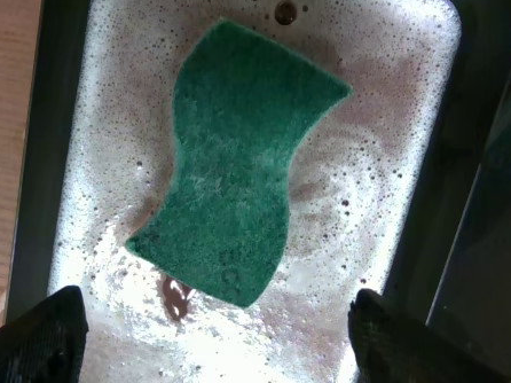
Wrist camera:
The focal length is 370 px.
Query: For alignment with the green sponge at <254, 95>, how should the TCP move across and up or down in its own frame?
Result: right 2 cm; up 3 cm
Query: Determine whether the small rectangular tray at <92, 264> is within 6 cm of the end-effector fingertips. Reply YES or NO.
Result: NO
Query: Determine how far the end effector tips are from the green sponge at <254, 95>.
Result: 9 cm
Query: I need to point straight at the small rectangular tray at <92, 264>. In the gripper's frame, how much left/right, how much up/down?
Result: left 7 cm; down 5 cm
